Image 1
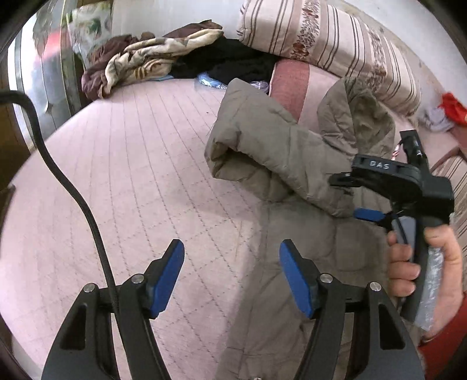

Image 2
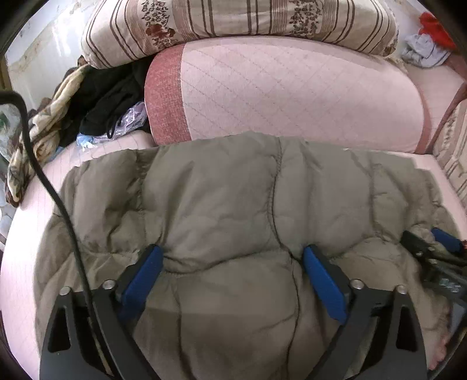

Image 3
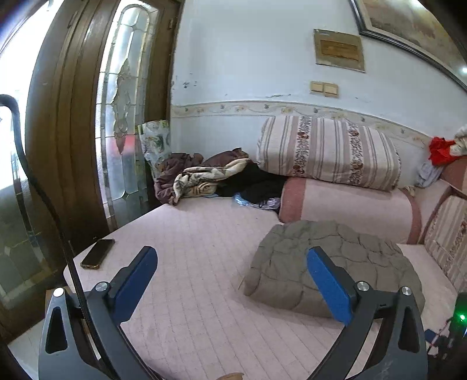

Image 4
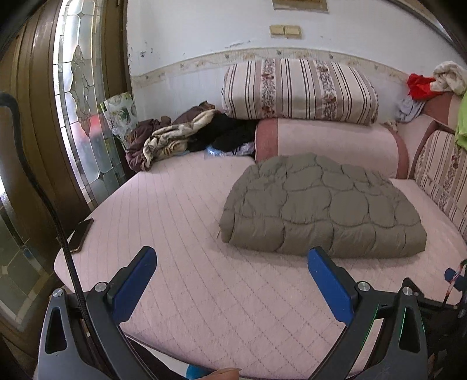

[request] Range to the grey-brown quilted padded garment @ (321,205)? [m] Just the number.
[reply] 0.321
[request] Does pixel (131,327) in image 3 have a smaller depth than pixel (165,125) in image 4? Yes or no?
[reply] Yes.
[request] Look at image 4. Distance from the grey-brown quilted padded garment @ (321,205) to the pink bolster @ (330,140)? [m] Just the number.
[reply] 0.491
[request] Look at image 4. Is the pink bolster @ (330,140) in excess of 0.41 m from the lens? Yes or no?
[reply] Yes.
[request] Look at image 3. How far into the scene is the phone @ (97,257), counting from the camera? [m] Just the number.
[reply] 0.410
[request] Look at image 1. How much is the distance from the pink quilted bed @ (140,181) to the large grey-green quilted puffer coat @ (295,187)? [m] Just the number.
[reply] 0.208
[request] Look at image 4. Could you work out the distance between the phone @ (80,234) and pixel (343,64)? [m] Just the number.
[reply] 1.395
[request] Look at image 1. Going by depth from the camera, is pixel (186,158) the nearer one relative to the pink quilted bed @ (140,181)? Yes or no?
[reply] No.
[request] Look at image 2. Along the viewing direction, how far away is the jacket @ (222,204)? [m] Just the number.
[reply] 0.110
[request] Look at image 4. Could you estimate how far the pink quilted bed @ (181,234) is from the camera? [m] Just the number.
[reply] 0.421
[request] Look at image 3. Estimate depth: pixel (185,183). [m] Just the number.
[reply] 0.879
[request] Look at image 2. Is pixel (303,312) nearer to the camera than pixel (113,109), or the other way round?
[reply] pixel (303,312)
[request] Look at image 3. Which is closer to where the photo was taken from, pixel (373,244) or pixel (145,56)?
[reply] pixel (373,244)
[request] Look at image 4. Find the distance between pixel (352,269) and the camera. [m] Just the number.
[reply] 0.289
